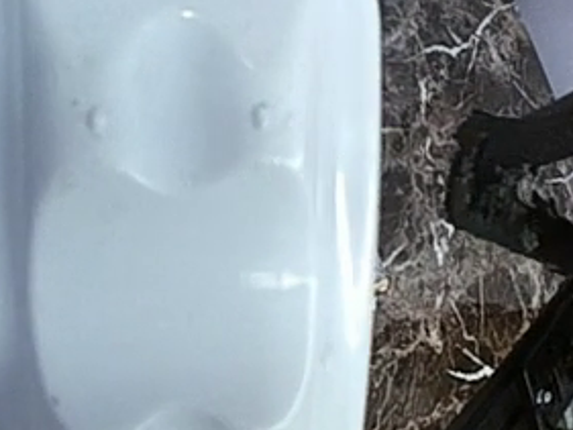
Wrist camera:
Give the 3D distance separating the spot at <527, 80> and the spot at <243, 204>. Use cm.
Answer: 58.8
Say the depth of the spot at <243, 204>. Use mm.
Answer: 69
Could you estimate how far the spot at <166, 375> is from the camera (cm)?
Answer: 6.9
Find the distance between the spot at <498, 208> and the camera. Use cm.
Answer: 13.7
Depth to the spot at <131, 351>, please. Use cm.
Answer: 6.8
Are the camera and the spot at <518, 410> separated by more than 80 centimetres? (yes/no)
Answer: no
